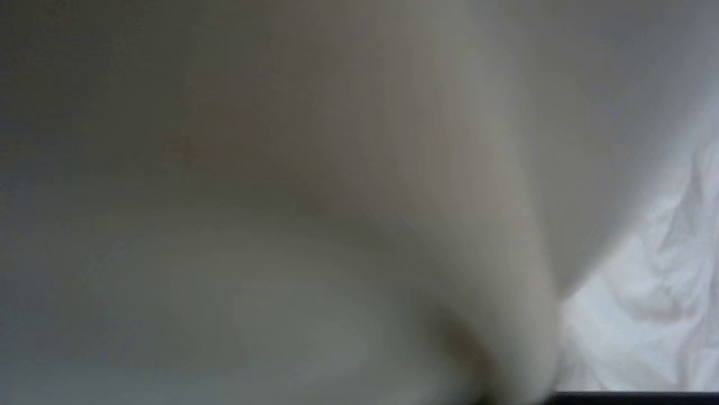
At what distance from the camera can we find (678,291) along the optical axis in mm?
591

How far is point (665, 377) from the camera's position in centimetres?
53.8

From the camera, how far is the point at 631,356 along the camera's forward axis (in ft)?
1.565

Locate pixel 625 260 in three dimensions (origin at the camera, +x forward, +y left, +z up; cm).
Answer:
(46.0, -33.8, -7.4)

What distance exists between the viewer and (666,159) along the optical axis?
54.3 centimetres

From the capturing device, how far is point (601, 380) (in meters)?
0.447

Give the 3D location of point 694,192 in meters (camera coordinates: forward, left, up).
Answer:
(0.636, -0.591, 0.018)

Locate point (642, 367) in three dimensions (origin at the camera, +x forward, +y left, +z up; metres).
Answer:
(0.494, -0.387, -0.228)

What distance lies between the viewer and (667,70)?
510mm

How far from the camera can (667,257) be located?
566 mm

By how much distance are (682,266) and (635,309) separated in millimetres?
225

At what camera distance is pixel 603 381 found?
0.444m

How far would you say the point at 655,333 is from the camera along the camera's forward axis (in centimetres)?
51.6
